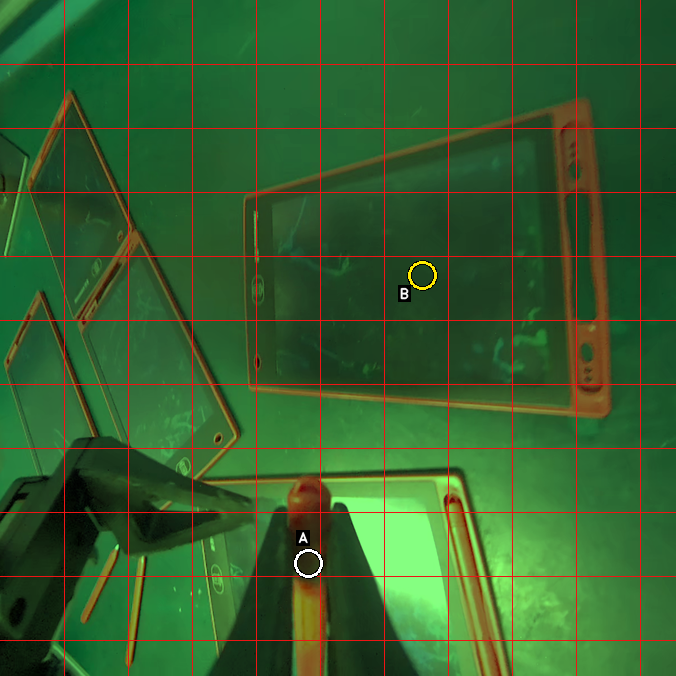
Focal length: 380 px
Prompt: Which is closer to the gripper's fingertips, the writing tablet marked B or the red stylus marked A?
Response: the red stylus

